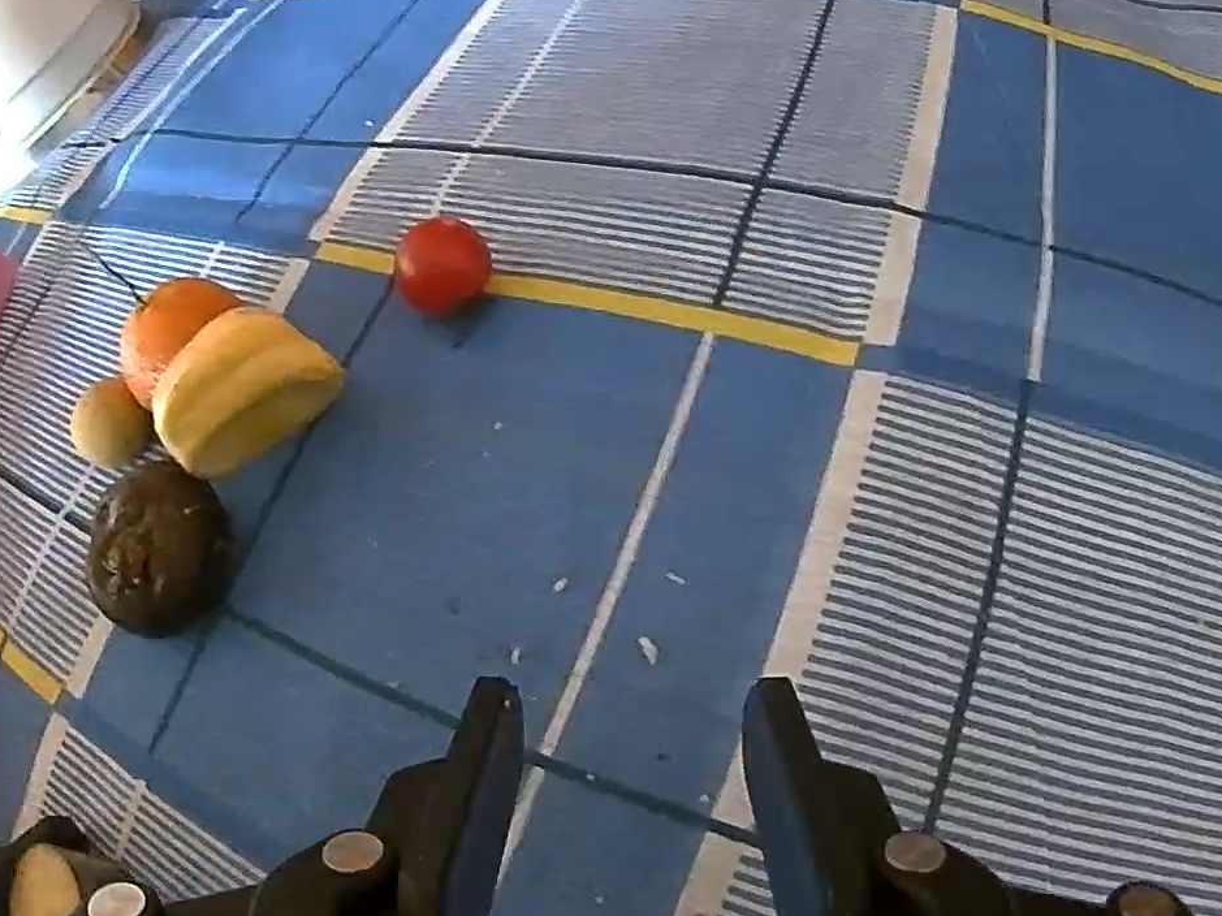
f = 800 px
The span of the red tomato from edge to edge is 2.6cm.
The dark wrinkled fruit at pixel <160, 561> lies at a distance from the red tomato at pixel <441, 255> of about 10.3cm.
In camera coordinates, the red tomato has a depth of 19.3cm.
